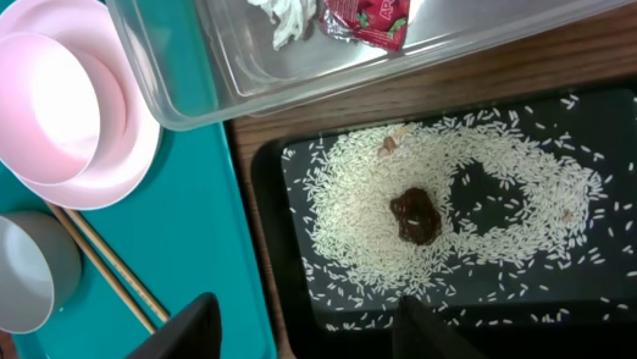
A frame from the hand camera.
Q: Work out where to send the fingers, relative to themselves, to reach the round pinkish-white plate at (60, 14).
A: The TCP reaches the round pinkish-white plate at (60, 14) after a tool-frame translation of 20.8 cm to the left, 5.4 cm up and 28.2 cm forward.
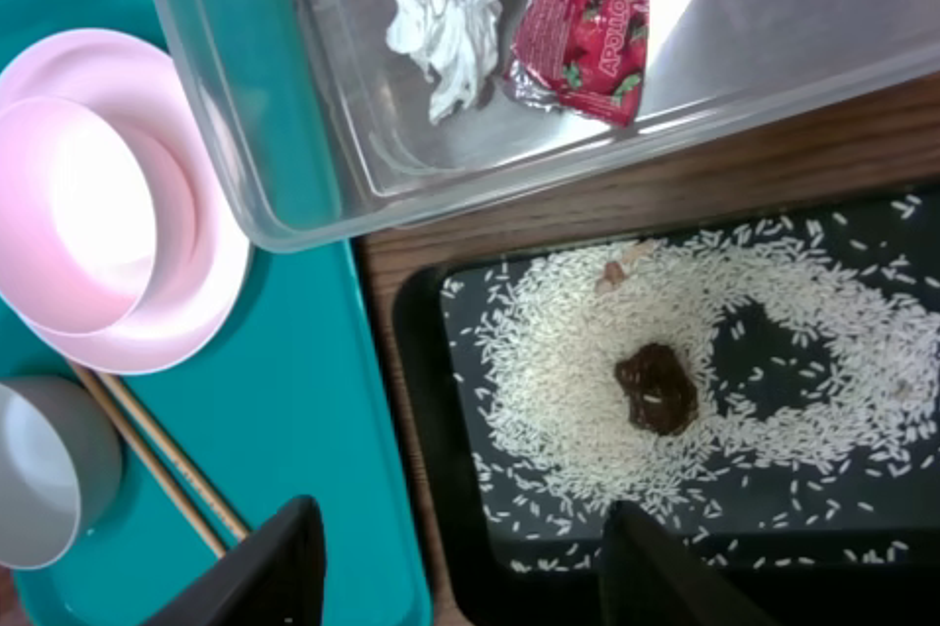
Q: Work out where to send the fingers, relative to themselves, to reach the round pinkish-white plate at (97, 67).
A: The TCP reaches the round pinkish-white plate at (97, 67) after a tool-frame translation of 19.8 cm to the left, 4.3 cm up and 28.9 cm forward.
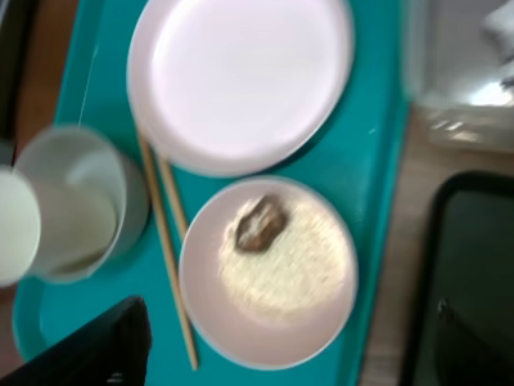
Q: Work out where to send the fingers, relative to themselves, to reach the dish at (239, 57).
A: The TCP reaches the dish at (239, 57) after a tool-frame translation of 4.2 cm to the left, 1.2 cm up and 26.8 cm forward.
